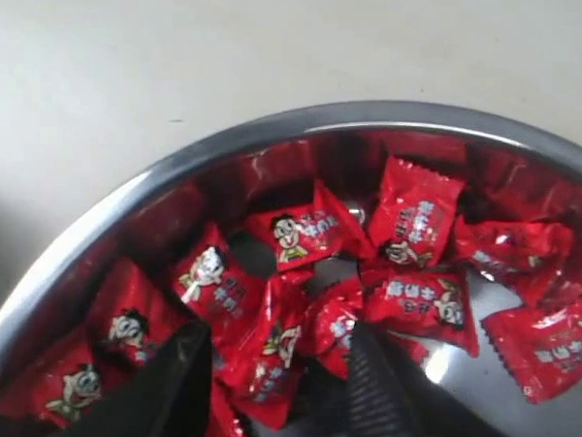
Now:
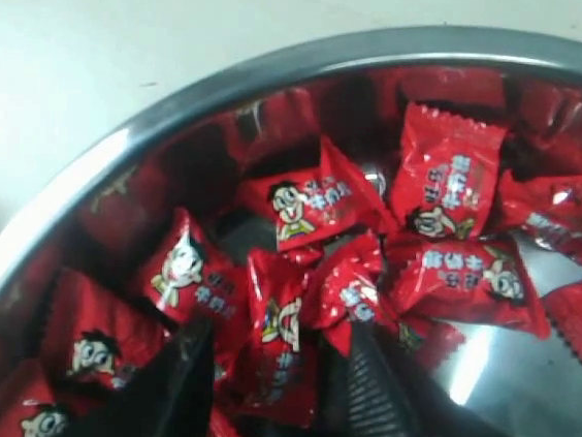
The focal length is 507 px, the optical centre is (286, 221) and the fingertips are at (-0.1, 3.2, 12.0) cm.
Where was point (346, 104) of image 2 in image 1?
[339, 154]
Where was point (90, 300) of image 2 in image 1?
[135, 284]
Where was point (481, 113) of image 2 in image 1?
[445, 168]
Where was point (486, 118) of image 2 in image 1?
[449, 172]
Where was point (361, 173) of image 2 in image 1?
[346, 207]
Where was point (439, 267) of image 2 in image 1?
[399, 295]
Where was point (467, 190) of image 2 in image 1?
[429, 229]
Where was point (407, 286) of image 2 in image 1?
[375, 304]
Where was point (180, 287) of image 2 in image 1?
[202, 286]
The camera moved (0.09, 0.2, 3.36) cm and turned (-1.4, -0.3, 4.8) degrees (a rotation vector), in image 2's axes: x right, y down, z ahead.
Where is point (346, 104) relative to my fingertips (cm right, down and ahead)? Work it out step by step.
In image 1: (339, 154)
Lens distortion: small
Without the rotation = (339, 154) rotated by (1.4, 0.3, -4.8) degrees = (336, 137)
Shift in y = 137 - 104 = 33 px
Pixels from centre = 137 - 221 = -84 px
Depth = (focal length × move down - pixels from centre × move ahead) / shift = (507 × 0.2 - (-84) × 3.36) / 33 = (101.4 - (-282.24)) / 33 = 383.64 / 33 = 11.6 cm
Right of the camera = (x - centre x) × depth / focal length = (346 - 286) × 11.6 / 507 = 1.4 cm
Down from the camera = (y - centre y) × depth / focal length = (104 - 221) × 11.6 / 507 = -2.7 cm
Offset = (right, down, depth) - fingertips = (1.4, -2.7, 11.6) - (-0.1, 3.2, 12.0) = (1.5, -5.9, -0.4) cm
Between the fingers? no
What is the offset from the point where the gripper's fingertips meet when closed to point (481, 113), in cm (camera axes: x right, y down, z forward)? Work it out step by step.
In image 1: (445, 168)
Lens distortion: small
Without the rotation = (445, 168) rotated by (1.4, 0.3, -4.8) degrees = (443, 142)
Shift in x = 443 - 481 = -38 px
Pixels from centre = 443 - 286 = 157 px
Depth = (focal length × move right - pixels from centre × move ahead) / shift = (507 × 0.09 - 157 × 3.36) / (-38) = (45.63 - 527.52) / (-38) = -481.89 / (-38) = 12.7 cm
Right of the camera = (x - centre x) × depth / focal length = (481 - 286) × 12.7 / 507 = 4.9 cm
Down from the camera = (y - centre y) × depth / focal length = (113 - 221) × 12.7 / 507 = -2.7 cm
Offset = (right, down, depth) - fingertips = (4.9, -2.7, 12.7) - (-0.1, 3.2, 12.0) = (5.0, -5.9, 0.7) cm
Between the fingers? no
